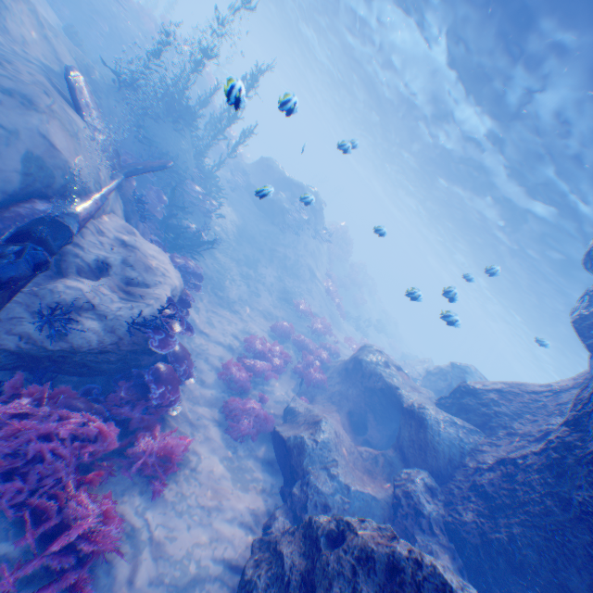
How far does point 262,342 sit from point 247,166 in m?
16.2

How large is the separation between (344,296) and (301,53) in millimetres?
27662

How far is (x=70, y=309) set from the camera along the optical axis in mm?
5555

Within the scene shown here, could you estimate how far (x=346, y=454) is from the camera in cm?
879

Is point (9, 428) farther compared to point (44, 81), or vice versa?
point (44, 81)

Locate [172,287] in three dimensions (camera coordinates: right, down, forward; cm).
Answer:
(-331, -24, 794)

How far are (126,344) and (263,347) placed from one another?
708 centimetres

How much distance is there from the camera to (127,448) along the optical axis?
6.07 meters

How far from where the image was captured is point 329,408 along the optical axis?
11.8m

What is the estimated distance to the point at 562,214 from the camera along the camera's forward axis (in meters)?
13.7

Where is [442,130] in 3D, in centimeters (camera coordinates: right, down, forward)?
(879, -1002, 1786)

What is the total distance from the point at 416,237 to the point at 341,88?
3310cm

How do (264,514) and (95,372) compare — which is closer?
(95,372)

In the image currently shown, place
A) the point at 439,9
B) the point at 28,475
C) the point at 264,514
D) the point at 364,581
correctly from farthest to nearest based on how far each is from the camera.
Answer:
the point at 439,9 → the point at 264,514 → the point at 28,475 → the point at 364,581

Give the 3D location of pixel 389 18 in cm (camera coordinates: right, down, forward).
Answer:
(456, -1360, 1453)

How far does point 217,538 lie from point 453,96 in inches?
762

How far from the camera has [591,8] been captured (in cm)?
721

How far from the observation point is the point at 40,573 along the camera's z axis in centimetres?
404

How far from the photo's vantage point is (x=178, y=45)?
71.7ft

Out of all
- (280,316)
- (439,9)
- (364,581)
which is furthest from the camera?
(280,316)

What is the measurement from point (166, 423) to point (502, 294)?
35.7 meters

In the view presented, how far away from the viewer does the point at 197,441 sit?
25.5 feet

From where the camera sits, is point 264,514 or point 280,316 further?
point 280,316
